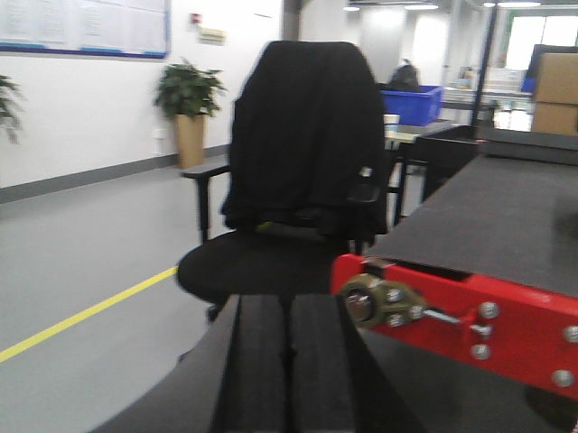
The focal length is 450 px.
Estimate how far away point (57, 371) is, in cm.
162.9
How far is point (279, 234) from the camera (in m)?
1.564
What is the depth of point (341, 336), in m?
0.088
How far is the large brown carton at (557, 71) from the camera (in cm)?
124.9
